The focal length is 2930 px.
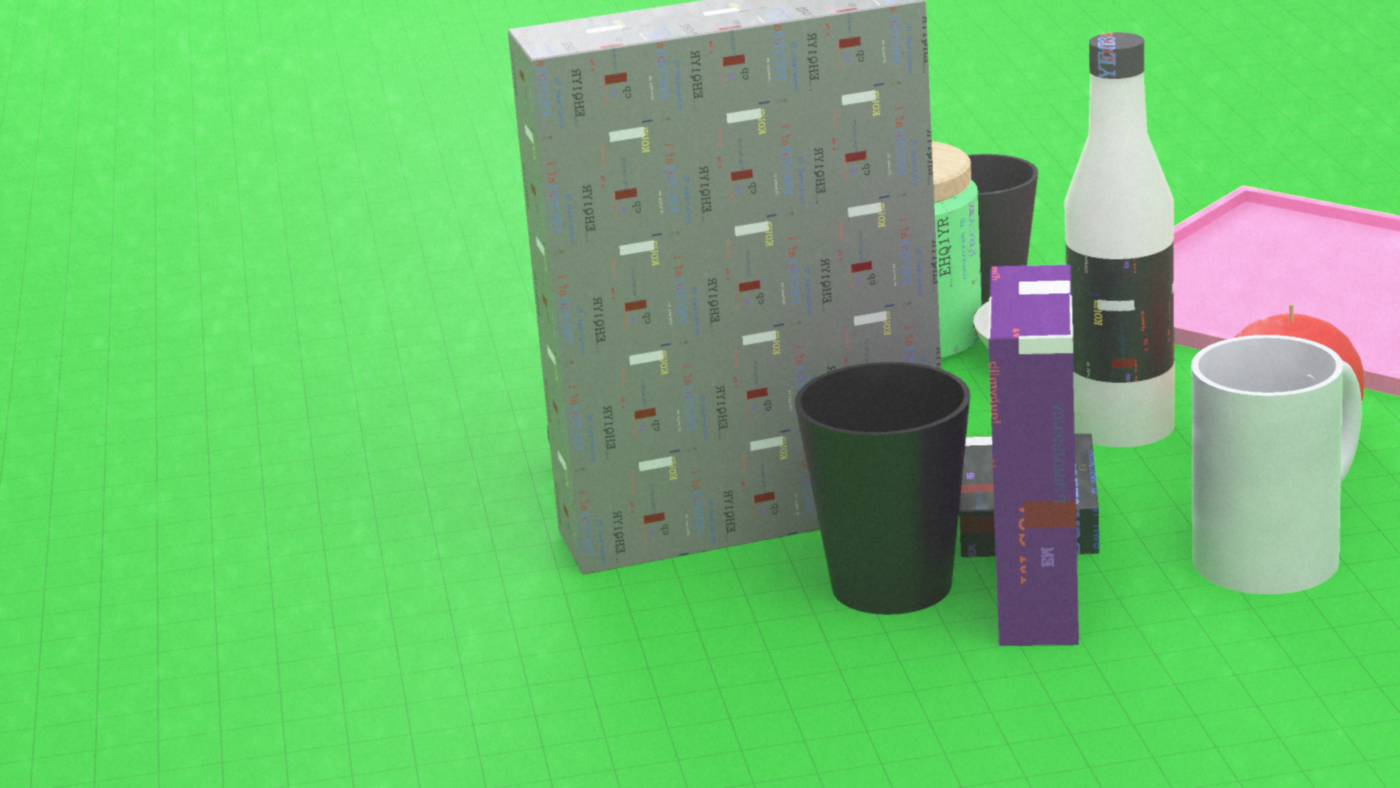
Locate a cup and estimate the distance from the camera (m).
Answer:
(886, 480), 1.459 m

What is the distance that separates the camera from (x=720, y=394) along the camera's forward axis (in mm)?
1547

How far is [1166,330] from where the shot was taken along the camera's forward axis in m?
1.64

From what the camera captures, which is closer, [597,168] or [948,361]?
[597,168]

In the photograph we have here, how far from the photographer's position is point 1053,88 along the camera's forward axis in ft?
7.37

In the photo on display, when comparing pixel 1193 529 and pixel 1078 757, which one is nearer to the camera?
pixel 1078 757

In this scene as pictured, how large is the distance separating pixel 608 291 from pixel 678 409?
0.08 m

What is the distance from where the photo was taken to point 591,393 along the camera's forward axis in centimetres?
152.6

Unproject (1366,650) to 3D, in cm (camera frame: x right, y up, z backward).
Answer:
(32.6, -12.6, -143.4)

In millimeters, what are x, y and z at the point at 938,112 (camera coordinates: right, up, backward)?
(180, 213, -2215)

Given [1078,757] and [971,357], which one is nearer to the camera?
[1078,757]

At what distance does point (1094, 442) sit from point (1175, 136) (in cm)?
52.2

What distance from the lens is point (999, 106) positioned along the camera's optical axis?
2.22 meters

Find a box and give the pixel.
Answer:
[1033, 454]

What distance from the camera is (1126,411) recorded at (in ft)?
5.42

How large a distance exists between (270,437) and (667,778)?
481 millimetres

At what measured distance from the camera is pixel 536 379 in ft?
5.94

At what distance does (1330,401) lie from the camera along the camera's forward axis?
1461 millimetres

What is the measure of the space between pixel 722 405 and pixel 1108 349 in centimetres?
23.7
